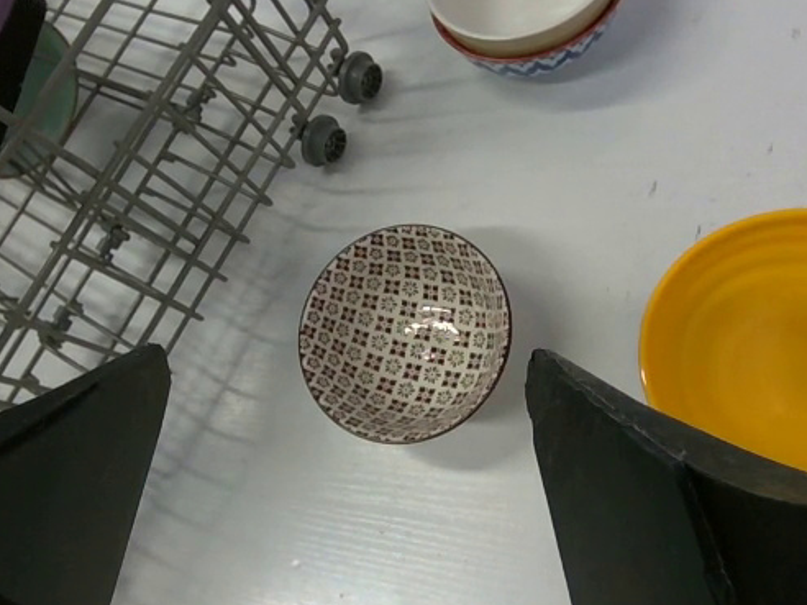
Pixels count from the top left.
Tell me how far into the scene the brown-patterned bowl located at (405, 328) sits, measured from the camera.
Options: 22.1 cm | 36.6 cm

36.6 cm

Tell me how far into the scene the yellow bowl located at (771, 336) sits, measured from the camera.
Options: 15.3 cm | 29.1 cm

29.1 cm

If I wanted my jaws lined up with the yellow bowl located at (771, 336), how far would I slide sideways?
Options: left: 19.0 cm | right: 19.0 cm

right: 19.0 cm

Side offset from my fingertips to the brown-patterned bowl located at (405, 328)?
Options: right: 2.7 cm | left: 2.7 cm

right: 2.7 cm

